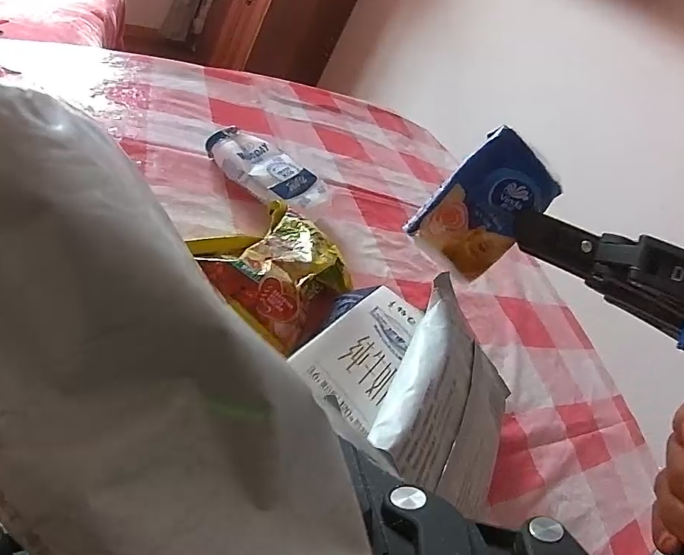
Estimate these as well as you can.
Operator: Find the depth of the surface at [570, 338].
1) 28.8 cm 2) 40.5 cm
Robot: 2
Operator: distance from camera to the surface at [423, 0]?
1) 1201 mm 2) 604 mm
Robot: 1
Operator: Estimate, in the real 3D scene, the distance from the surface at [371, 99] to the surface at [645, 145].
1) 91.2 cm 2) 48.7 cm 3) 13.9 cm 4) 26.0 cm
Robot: 1
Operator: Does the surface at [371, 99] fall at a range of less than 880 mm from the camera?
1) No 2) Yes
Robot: 1
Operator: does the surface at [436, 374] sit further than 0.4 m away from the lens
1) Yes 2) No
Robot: 2
